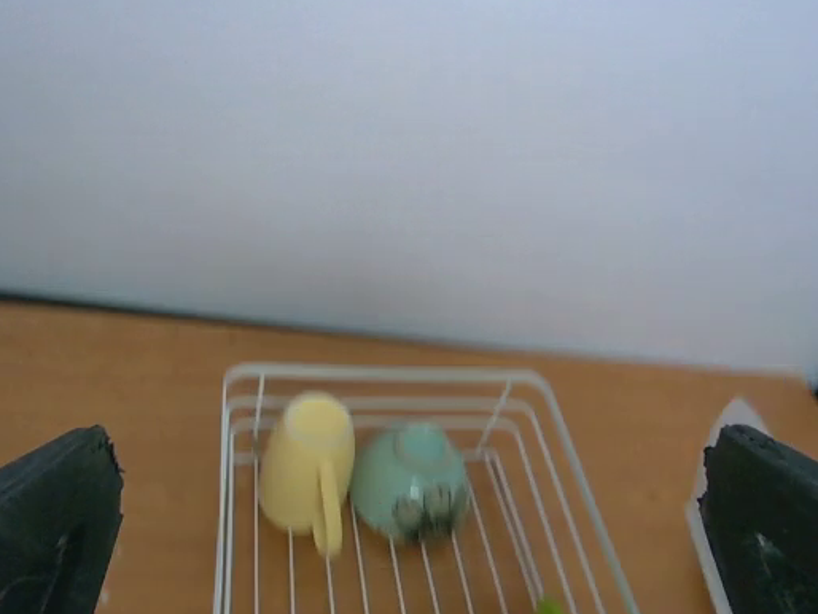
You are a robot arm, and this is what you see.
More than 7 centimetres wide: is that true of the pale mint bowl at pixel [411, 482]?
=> Yes.
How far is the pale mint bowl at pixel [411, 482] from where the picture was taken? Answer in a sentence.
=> It's 55.3 centimetres away.
